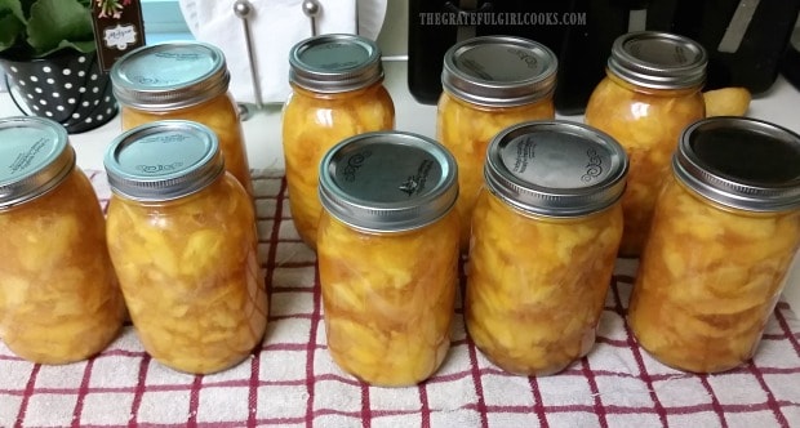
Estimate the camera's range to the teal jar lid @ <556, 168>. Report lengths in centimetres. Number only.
78.0
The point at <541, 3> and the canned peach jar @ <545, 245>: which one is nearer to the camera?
canned peach jar @ <545, 245>
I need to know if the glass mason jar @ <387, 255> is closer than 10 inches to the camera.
No.
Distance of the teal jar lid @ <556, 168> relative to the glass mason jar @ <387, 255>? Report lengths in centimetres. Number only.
12.8
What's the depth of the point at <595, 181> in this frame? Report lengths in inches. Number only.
30.2
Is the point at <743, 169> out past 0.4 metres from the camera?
Yes.
